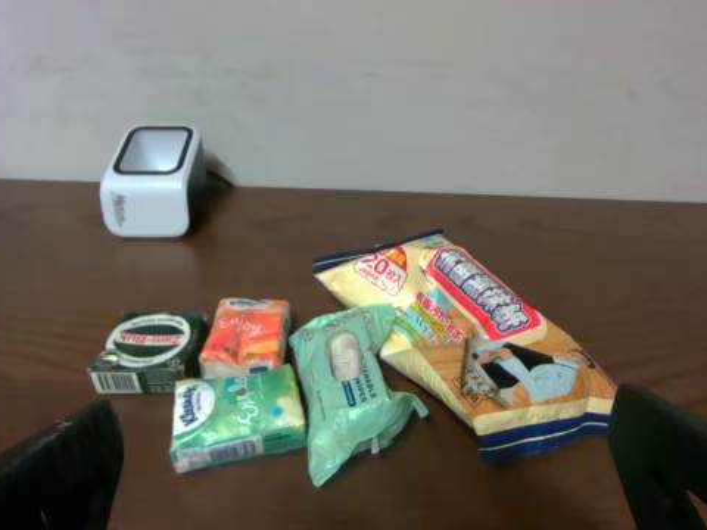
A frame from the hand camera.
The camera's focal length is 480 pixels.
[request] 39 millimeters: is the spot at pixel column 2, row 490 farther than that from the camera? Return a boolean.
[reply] true
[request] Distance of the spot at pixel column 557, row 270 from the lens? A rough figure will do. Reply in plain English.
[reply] The depth of the spot at pixel column 557, row 270 is 457 millimeters.
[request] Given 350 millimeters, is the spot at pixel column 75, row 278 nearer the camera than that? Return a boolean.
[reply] false
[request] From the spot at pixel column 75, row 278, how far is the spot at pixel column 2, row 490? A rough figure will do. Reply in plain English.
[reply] The direct distance between the spot at pixel column 75, row 278 and the spot at pixel column 2, row 490 works out to 427 millimeters.
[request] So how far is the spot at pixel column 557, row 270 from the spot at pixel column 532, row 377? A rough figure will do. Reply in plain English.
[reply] The estimated distance from the spot at pixel column 532, row 377 to the spot at pixel column 557, row 270 is 238 millimeters.
